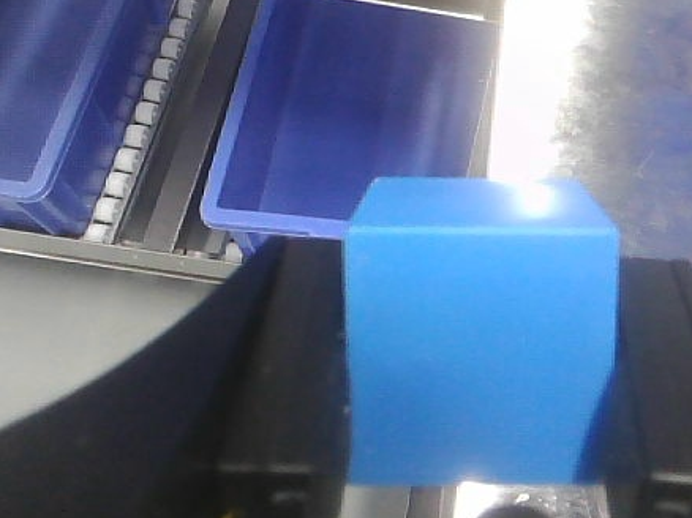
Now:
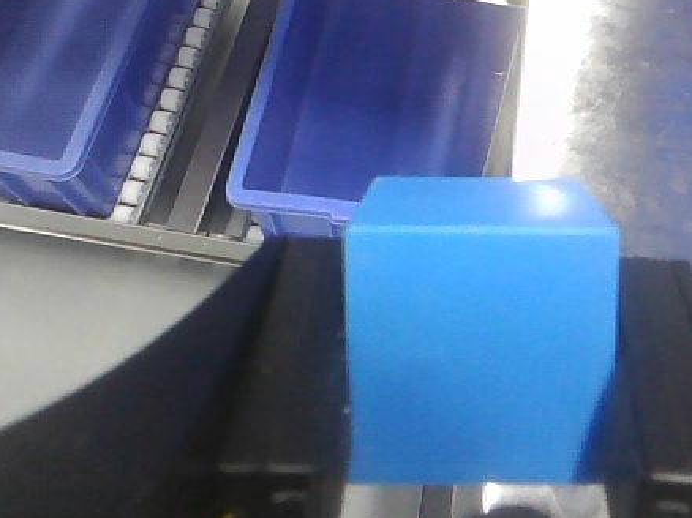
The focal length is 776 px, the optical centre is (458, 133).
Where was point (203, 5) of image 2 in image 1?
[178, 15]
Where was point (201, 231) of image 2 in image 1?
[178, 249]
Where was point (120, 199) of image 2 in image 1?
[95, 217]
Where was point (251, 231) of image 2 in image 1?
[230, 248]
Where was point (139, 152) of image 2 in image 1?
[114, 167]
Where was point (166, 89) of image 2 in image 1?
[141, 102]
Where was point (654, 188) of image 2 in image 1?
[635, 224]
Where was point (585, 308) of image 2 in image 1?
moved
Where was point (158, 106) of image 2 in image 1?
[133, 120]
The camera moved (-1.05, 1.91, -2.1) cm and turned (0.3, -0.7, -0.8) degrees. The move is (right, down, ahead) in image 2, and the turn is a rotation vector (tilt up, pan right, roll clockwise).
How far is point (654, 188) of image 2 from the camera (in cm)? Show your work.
Match in image 1: (635, 224)
Lens distortion: small
Without the rotation = (635, 224) rotated by (-0.3, 0.7, 0.8) degrees = (644, 231)
Shift in y = 231 - 188 = 43 px
Pixels from centre = 231 - 133 = 98 px
Depth = (focal length * move down - pixels from centre * move ahead) / shift = (776 * 1.91 - 98 * (-2.1)) / 43 = (1482.16 - (-205.8)) / 43 = 1687.96 / 43 = 39.3 cm
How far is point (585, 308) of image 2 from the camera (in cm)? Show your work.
Match in image 1: it moved, so can't triangulate
Estimated depth ≈ 9.6 cm
